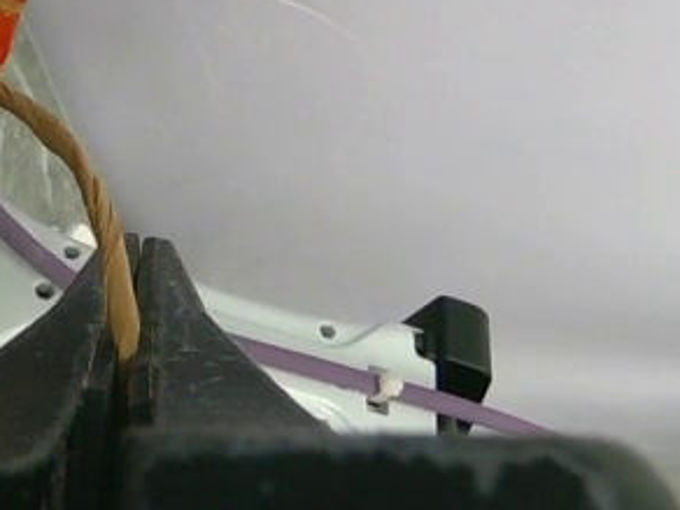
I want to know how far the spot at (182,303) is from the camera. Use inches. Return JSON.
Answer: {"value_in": 4.4}
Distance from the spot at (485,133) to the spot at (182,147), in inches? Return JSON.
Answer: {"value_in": 9.9}
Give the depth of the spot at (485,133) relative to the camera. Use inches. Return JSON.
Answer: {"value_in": 28.9}
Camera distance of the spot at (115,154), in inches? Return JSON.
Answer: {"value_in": 31.1}
